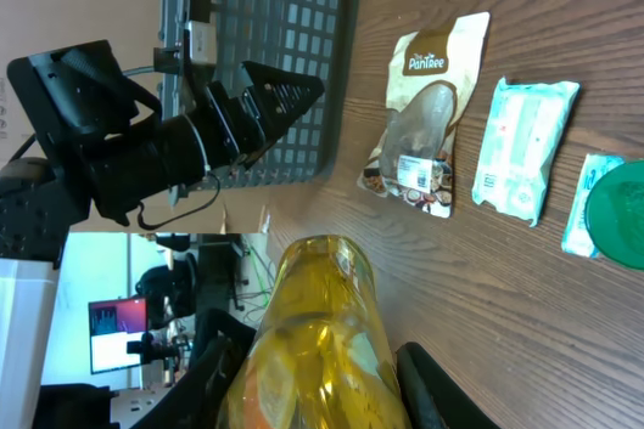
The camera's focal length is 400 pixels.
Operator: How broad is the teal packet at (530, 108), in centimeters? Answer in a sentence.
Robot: The real-world width of the teal packet at (530, 108) is close to 7.0 cm.
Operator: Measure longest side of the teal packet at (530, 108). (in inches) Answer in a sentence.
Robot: Lengthwise, the teal packet at (530, 108) comes in at around 4.9 in.
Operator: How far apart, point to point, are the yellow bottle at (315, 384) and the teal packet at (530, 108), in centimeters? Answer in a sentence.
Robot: The direct distance between the yellow bottle at (315, 384) and the teal packet at (530, 108) works out to 35.1 cm.
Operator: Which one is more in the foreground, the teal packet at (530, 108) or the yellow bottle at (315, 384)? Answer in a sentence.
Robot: In the comparison between the teal packet at (530, 108) and the yellow bottle at (315, 384), the closer to the camera is the yellow bottle.
